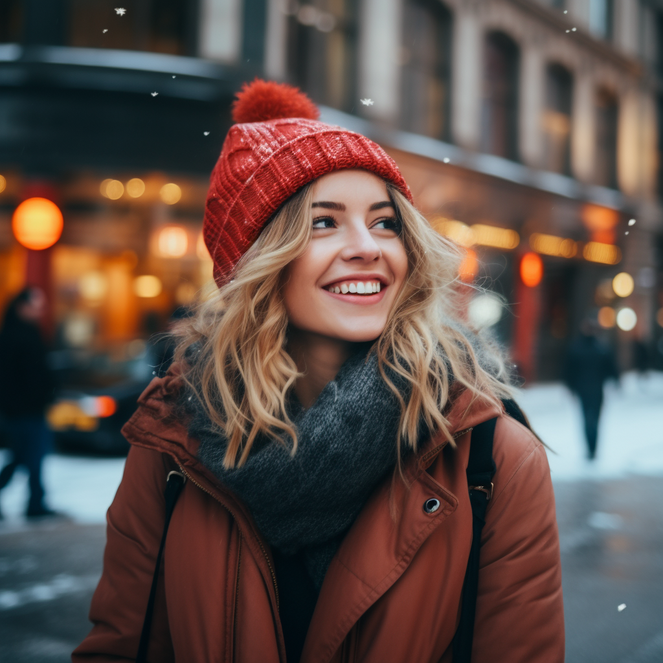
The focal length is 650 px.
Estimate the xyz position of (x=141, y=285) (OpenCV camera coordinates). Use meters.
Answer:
(-3.90, -0.95, 13.25)

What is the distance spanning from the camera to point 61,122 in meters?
10.9

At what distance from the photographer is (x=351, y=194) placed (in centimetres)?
186

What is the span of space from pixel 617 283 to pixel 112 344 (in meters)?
16.6

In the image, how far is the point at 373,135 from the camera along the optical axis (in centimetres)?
1348

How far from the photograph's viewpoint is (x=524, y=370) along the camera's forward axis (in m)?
17.6

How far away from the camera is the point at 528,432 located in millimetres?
1697

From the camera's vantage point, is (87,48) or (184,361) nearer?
(184,361)

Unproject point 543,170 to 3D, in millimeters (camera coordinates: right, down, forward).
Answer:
(6131, -4652, 18672)

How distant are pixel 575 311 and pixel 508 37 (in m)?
8.43

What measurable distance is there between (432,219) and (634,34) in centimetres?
2368

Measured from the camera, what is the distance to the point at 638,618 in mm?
4234

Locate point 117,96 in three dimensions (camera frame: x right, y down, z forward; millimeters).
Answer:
(-3621, -3983, 10930)

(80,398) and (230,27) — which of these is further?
(230,27)

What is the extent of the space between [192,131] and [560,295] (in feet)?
44.2

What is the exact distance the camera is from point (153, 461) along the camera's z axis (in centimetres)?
187

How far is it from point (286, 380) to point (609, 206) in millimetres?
21197

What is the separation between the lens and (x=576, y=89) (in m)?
19.1

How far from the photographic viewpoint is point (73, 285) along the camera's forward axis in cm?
1295

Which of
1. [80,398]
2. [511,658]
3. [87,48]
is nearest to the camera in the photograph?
[511,658]

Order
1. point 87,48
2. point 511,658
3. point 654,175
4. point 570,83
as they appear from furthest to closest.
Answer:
point 654,175, point 570,83, point 87,48, point 511,658

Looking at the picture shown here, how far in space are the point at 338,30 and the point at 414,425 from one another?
13.6 meters

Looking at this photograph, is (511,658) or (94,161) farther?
(94,161)
